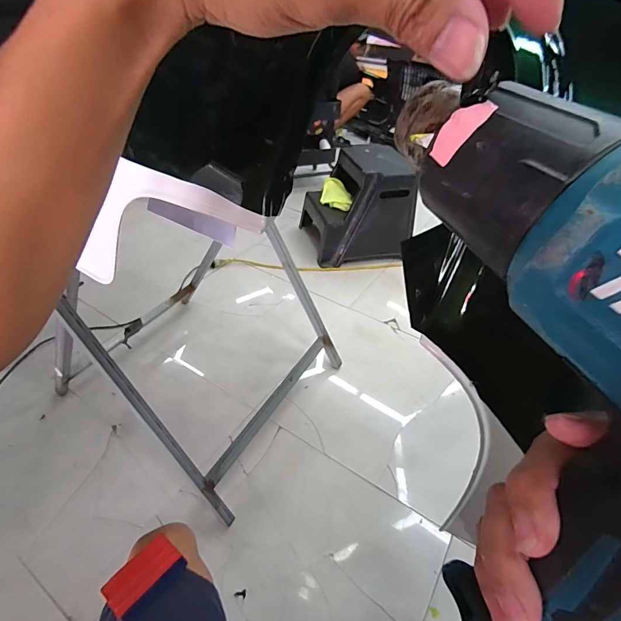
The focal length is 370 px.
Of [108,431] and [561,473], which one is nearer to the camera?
[561,473]

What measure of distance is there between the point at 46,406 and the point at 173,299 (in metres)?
0.51

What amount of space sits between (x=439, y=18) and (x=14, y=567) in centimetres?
110.0

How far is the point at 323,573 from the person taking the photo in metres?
0.78

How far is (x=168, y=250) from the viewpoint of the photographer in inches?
57.36

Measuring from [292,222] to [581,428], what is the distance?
1.95m

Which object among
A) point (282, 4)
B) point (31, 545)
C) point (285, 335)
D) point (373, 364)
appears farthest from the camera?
point (285, 335)

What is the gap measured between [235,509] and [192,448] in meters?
0.20

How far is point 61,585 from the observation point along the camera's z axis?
709 mm

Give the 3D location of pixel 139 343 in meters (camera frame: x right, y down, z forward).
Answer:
(-0.584, 0.117, 1.228)

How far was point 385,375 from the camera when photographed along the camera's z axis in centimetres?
118.3

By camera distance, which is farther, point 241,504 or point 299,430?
point 299,430

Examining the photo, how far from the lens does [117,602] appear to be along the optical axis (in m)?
0.46

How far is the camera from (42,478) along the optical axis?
0.86 meters

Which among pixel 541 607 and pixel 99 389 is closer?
pixel 541 607

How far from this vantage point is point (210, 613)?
1.611 ft

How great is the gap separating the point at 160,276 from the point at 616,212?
59.86 inches

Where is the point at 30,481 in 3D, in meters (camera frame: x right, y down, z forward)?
(-0.688, 0.421, 0.851)

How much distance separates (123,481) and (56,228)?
94.4 cm

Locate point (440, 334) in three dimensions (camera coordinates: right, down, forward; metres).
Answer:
(0.089, 0.017, 0.258)

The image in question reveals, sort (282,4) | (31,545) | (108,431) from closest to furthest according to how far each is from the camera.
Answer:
(282,4), (31,545), (108,431)

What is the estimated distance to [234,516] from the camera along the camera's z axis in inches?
33.29

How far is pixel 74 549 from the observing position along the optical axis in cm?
76.2
